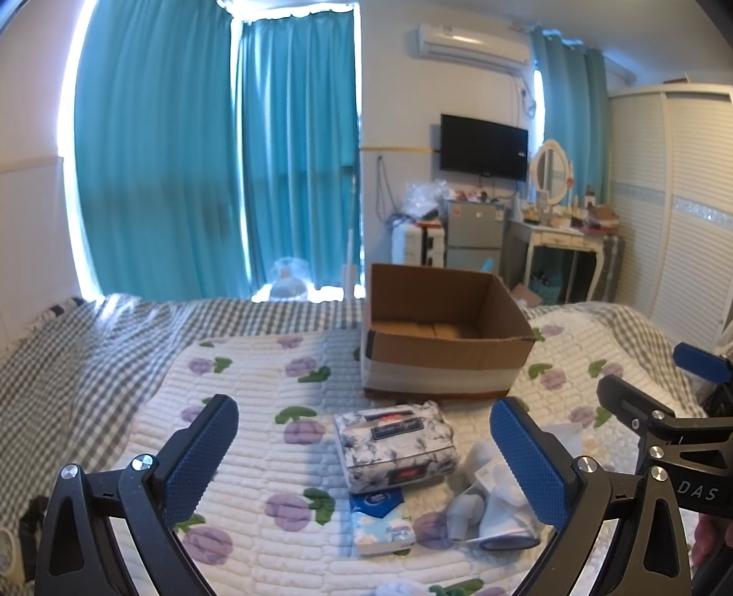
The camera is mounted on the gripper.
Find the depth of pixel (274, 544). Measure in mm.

around 196 millimeters

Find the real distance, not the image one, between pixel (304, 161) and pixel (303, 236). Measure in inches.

around 22.7 inches

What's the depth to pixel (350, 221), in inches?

around 88.4 inches

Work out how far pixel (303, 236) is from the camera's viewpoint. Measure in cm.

around 225.1 centimeters

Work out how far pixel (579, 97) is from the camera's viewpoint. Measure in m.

around 1.649 meters

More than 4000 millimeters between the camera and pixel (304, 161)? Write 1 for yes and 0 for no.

0

